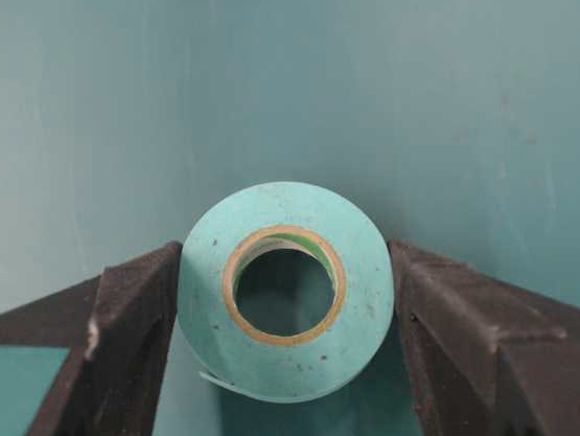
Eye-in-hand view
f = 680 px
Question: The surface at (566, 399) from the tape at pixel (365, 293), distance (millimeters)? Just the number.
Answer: 81

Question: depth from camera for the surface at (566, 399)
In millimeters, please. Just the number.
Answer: 78

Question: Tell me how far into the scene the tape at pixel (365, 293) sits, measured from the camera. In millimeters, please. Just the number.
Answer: 158

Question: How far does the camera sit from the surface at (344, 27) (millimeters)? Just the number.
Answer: 199

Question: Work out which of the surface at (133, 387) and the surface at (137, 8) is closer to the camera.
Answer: surface at (133, 387)

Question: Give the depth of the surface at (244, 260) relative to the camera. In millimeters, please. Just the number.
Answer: 169

